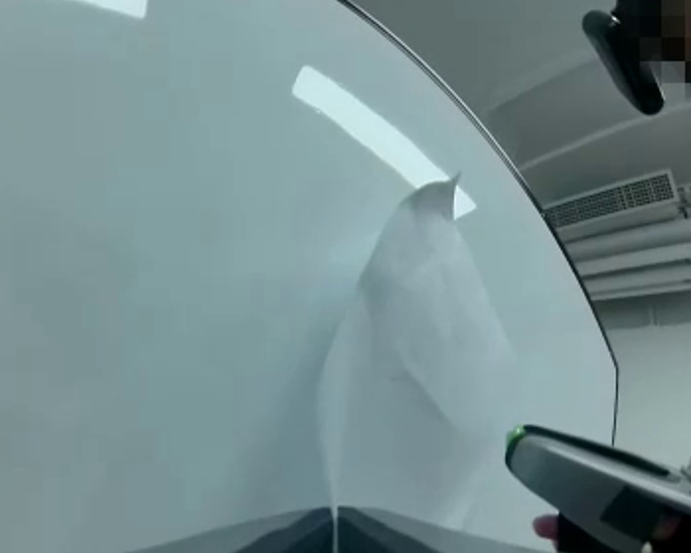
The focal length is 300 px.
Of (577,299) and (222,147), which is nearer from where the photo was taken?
(222,147)

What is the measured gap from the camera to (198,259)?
0.132 m

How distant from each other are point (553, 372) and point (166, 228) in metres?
0.437

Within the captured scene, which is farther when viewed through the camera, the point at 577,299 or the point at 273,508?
the point at 577,299

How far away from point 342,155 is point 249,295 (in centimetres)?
12.4

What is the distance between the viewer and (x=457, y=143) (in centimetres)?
32.8

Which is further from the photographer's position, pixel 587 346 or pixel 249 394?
pixel 587 346

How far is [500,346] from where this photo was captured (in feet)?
0.858

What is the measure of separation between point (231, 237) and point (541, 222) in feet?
1.538

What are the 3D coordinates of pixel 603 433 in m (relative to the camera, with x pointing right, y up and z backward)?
(0.567, -0.292, -0.468)

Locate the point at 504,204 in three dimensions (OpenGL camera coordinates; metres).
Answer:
(0.194, 0.096, -0.359)

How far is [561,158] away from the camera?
1701 millimetres

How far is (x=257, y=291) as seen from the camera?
5.65 inches

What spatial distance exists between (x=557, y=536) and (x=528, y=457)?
74 mm

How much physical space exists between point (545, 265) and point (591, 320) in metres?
0.257

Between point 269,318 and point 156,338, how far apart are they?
5.3 cm

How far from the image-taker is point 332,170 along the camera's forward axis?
20.0 cm

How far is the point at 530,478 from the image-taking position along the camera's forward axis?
0.106m

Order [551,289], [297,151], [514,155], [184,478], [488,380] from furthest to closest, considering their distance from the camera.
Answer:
[514,155] → [551,289] → [488,380] → [297,151] → [184,478]

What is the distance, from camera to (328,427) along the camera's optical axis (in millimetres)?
140

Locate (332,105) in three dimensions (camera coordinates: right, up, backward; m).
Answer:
(-0.008, 0.130, -0.224)

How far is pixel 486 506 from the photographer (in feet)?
0.626

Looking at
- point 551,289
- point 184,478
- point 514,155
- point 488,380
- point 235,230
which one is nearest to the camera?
point 184,478
